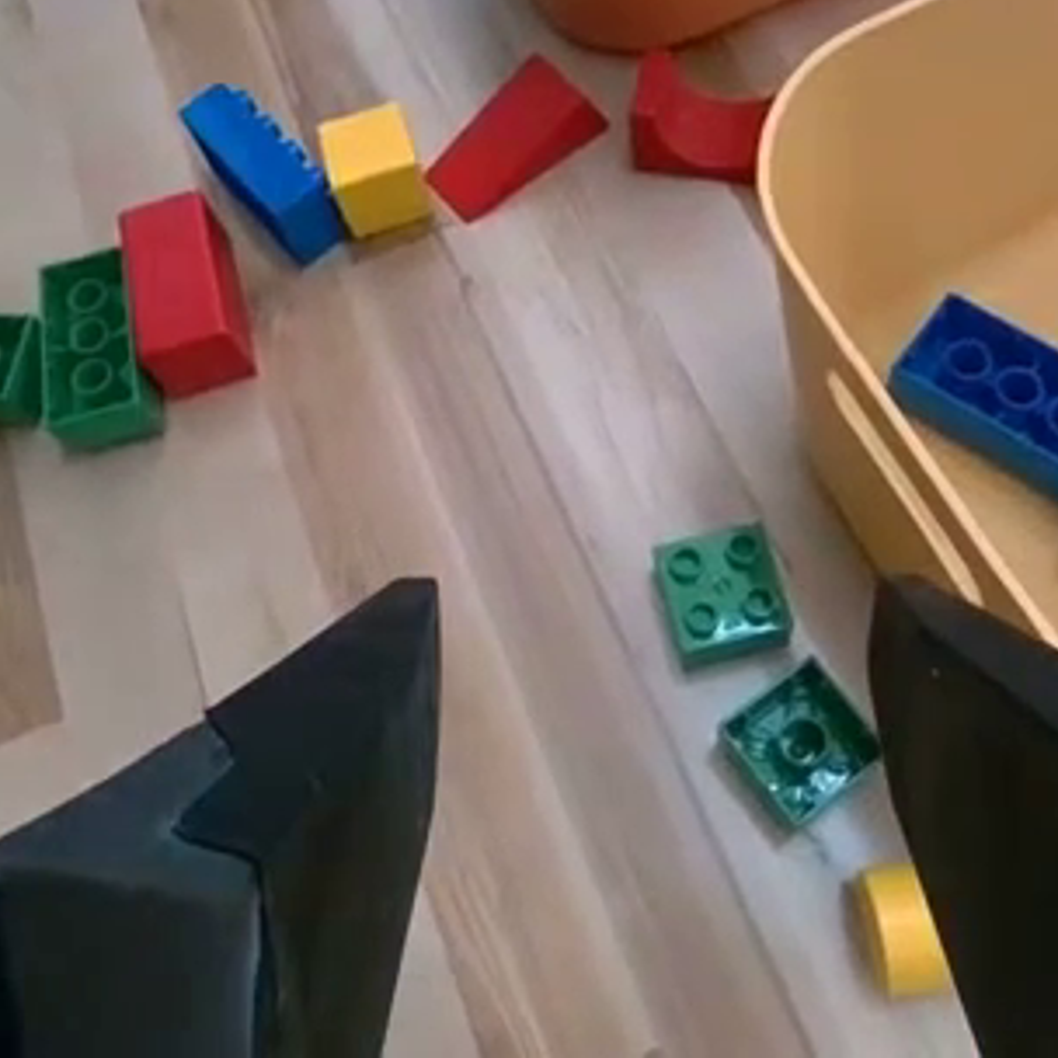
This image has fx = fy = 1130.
Input: Viewed from the camera, which direction does the red block at (x=182, y=276) move if it trades places with the blue block at (x=1024, y=401): left or right?
Output: right
Input: To get the blue block at (x=1024, y=401) sliding away from the red block at (x=182, y=276), which side of it do I hit, right or left, camera view?
Output: left
